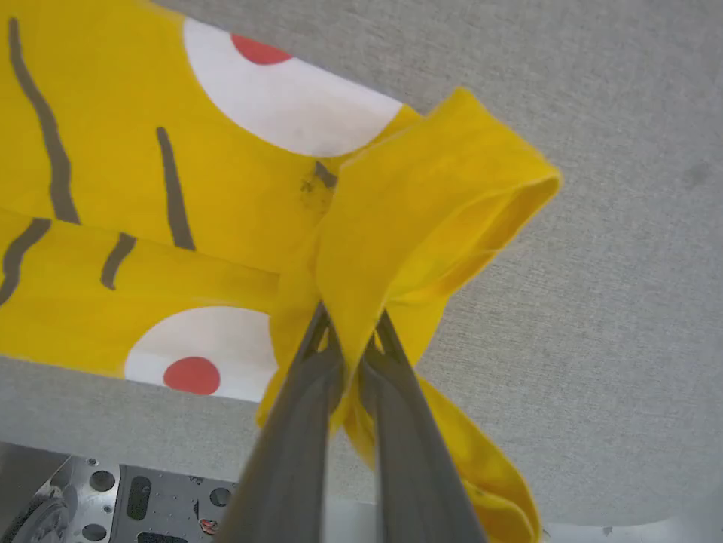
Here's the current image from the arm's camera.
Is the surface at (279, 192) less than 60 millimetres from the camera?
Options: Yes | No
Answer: No
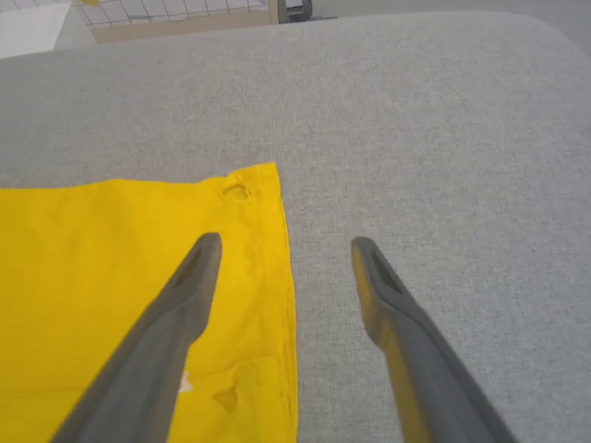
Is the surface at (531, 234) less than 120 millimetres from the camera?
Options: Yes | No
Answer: No
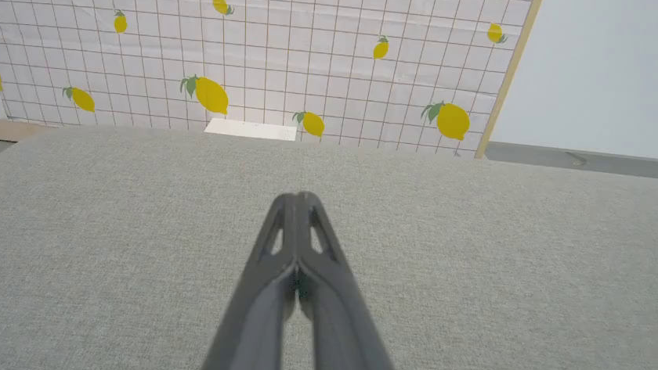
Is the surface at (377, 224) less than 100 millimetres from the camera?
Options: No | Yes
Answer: No
